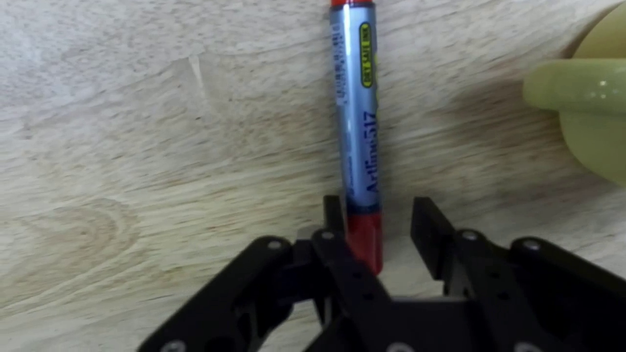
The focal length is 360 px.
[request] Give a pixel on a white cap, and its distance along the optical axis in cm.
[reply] I don't see any white cap in this image.
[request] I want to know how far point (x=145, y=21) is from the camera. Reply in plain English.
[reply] Point (x=145, y=21) is at a depth of 15.3 cm.
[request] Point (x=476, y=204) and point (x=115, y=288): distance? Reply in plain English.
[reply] The straight-line distance between point (x=476, y=204) and point (x=115, y=288) is 19.4 cm.
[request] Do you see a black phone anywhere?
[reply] no
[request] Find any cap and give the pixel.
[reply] (x=365, y=239)
